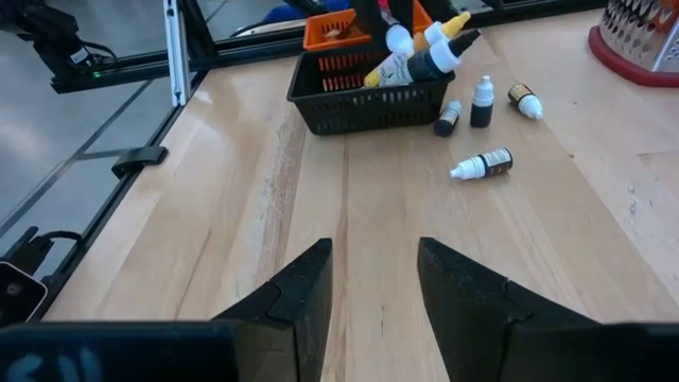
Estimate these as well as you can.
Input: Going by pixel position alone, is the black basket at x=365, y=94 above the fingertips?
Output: yes
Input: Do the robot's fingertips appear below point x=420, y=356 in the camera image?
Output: no
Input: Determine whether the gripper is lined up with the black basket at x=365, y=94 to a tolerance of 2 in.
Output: yes
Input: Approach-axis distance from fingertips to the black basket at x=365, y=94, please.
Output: 23.9 cm
